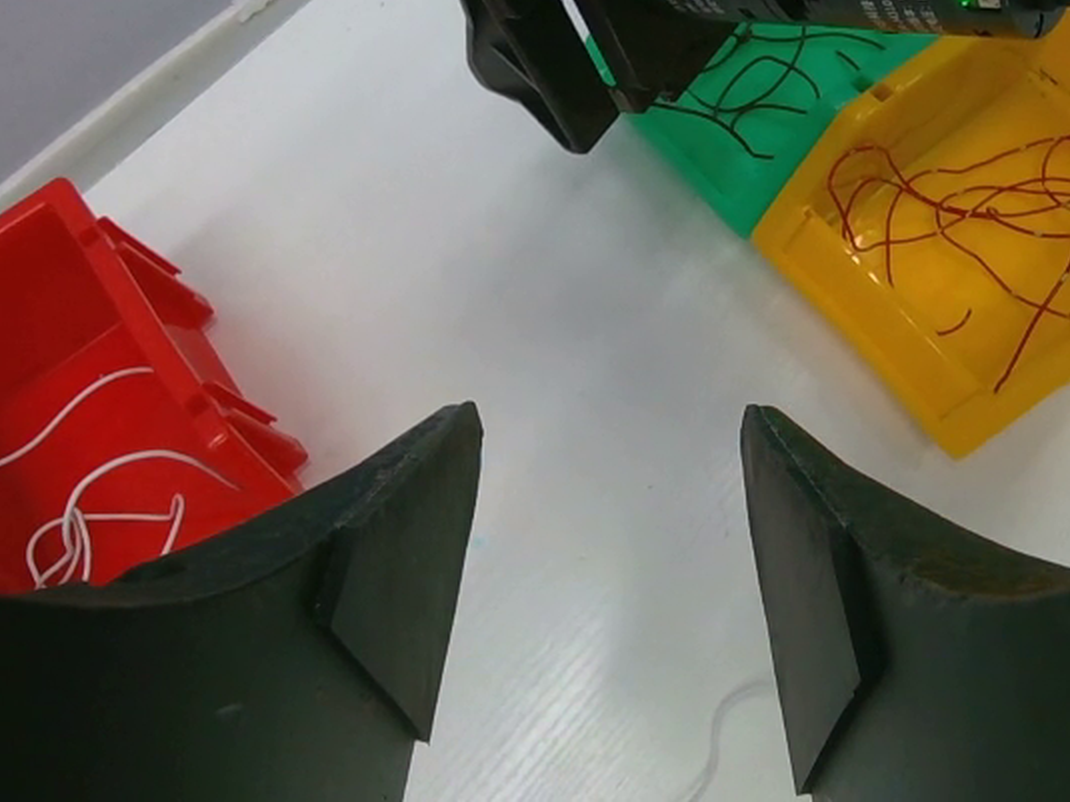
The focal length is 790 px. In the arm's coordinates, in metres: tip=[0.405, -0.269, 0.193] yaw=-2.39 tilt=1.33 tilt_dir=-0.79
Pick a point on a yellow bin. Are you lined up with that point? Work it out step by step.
Yellow bin: at (991, 221)
Where the gripper would land if it went straight down: (672, 562)
Offset right in the image ≈ 0.145 m
Offset up in the image ≈ 0.142 m
Image right, in the arm's axes = (cos(yaw), sin(yaw)) = (cos(-2.39), sin(-2.39)) = (-0.731, -0.683)
Image up, in the arm's axes = (-sin(yaw), cos(yaw)) = (0.683, -0.731)
Move = offset right * image right + offset up * image up = 0.145 * (-0.731, -0.683) + 0.142 * (0.683, -0.731) = (-0.009, -0.203) m
New position = tip + move = (0.405, -0.269) + (-0.009, -0.203) = (0.396, -0.472) m
Distance to move = sqrt((-0.009)^2 + (-0.203)^2) = 0.203 m
Lined up (within 0.02 m)? 0.203 >= 0.02, so no
